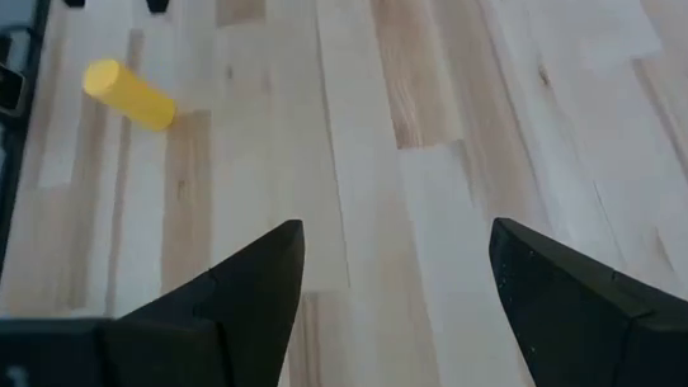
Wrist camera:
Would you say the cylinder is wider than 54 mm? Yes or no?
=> No.
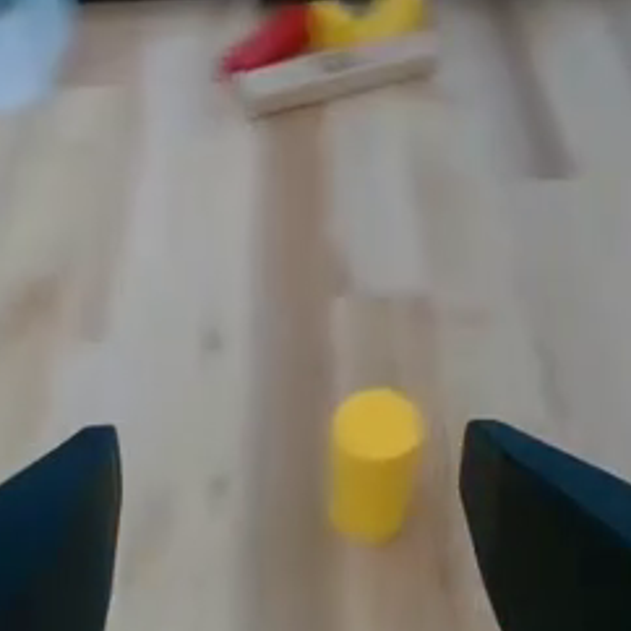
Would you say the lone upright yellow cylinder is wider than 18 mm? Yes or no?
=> Yes.
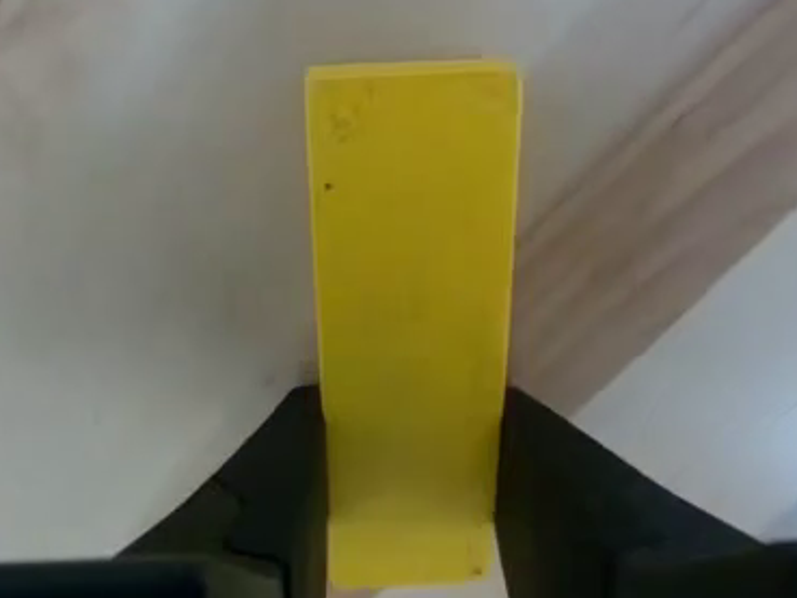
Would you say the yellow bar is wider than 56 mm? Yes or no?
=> No.
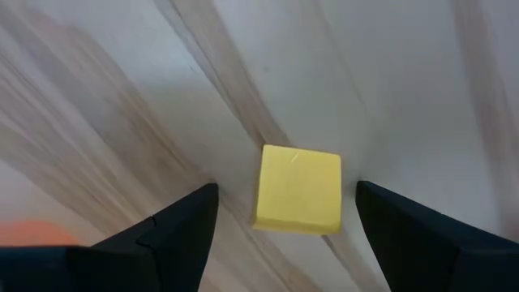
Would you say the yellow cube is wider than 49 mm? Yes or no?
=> No.
